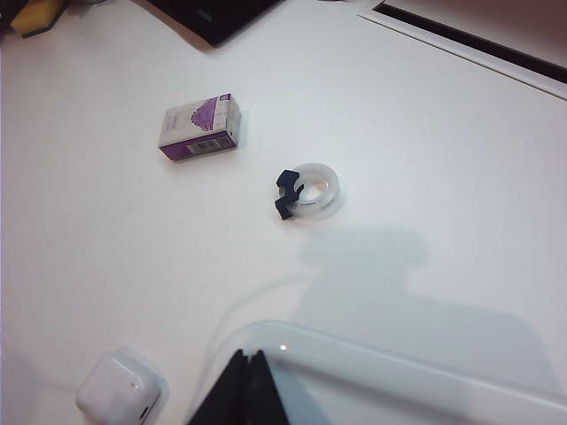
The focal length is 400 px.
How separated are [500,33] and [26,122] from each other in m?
0.612

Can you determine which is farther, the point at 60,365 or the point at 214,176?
the point at 214,176

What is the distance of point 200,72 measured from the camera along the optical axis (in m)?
0.504

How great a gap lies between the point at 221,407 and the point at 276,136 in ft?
1.082

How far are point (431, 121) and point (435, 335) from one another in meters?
0.179

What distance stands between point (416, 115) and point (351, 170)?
0.076 meters

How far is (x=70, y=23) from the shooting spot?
750mm

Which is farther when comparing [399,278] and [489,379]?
[399,278]

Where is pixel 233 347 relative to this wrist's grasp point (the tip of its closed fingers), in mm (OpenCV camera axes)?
(-28, 55, 176)

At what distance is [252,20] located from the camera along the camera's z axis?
0.532 m

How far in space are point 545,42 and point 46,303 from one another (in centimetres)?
49.5

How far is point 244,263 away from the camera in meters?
0.319

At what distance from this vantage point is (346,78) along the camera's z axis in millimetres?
405

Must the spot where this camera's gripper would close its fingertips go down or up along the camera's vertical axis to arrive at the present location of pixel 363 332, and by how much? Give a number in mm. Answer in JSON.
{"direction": "down", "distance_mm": 40}

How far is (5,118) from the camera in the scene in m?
0.614

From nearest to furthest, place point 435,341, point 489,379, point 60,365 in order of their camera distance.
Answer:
point 489,379, point 435,341, point 60,365

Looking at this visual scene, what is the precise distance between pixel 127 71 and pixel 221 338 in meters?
0.438

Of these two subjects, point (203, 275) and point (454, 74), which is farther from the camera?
point (454, 74)

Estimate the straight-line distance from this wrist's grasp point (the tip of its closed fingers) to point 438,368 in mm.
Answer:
174

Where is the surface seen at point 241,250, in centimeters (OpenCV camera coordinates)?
(-3.9, 3.2, 32.8)

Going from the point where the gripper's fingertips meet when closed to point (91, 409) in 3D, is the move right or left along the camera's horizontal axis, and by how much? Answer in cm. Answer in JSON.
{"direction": "left", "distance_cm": 12.2}

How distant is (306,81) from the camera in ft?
1.390

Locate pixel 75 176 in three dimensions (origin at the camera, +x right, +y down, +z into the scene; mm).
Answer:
(-244, -40, 464)

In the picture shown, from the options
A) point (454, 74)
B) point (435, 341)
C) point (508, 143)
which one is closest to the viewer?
point (435, 341)

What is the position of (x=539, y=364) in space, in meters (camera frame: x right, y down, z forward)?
(0.136, 0.083, 0.219)

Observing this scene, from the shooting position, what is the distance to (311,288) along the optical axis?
0.944ft

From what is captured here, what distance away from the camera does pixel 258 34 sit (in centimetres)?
51.0
